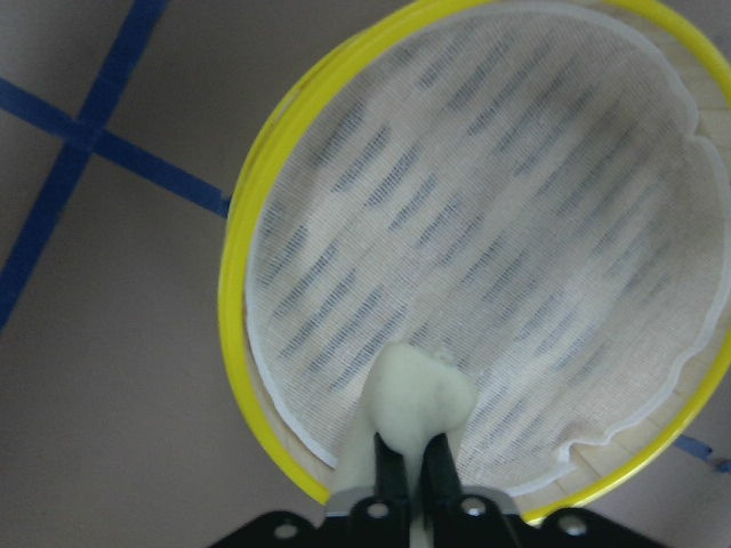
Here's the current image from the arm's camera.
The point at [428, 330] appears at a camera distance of 9.5 inches.
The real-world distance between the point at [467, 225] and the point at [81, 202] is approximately 6.3 inches.
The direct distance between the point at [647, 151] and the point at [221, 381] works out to 8.7 inches.
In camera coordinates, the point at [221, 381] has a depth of 9.7 inches.
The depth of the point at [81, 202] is 8.3 inches.
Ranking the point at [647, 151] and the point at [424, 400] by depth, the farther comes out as the point at [647, 151].
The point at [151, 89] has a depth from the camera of 8.0 inches.
